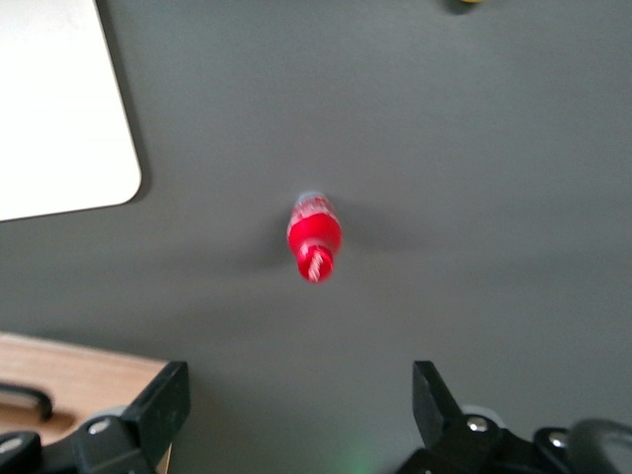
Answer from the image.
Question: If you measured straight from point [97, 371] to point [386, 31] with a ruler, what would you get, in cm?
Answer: Close to 51.9 centimeters.

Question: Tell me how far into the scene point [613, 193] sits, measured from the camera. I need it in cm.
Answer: It's roughly 46.8 centimeters from the lens.

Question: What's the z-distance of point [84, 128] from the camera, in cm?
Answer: It's 41.1 centimeters away.

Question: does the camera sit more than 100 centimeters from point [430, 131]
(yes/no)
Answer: no

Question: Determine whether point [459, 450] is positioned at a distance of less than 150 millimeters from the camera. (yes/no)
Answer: yes

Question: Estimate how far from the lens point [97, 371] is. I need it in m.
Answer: Its depth is about 0.460 meters.

